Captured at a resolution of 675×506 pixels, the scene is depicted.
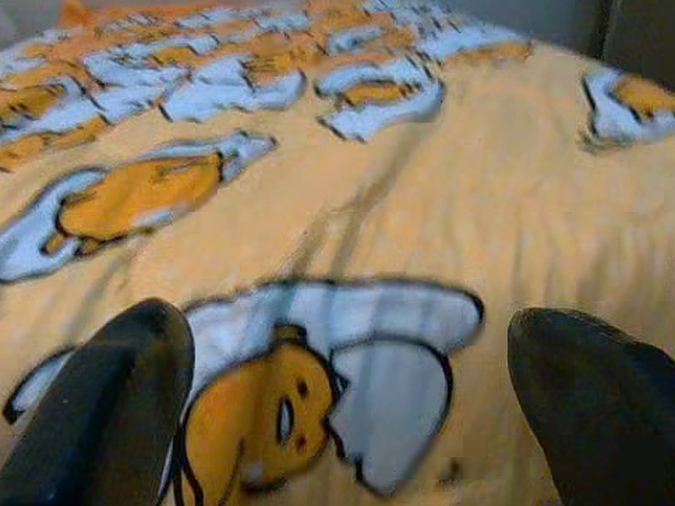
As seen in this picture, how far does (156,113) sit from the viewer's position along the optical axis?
2.047 feet

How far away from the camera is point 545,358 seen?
0.09 meters

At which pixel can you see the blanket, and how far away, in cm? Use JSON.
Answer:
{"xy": [321, 253], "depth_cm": 37.1}

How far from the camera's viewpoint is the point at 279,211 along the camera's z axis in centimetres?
40.7

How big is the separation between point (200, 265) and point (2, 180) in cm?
26.4

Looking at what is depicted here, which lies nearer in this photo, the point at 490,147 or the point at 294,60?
the point at 490,147

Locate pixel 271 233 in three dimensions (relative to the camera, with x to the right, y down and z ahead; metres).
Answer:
(-0.046, -0.013, 0.386)

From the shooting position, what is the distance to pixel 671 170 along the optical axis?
41.8cm

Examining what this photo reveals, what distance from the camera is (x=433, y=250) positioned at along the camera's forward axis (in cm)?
37.4

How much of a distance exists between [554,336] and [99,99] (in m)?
0.74

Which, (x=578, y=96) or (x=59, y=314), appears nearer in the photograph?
(x=59, y=314)

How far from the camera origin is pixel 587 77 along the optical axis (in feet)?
1.85

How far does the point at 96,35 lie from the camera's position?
1130 mm

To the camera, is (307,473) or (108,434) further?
(307,473)

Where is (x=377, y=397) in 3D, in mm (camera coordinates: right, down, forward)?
(24, 90, 350)

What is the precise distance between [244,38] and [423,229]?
68.0cm

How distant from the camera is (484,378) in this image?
1.171 feet

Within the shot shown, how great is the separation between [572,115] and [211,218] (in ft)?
1.04
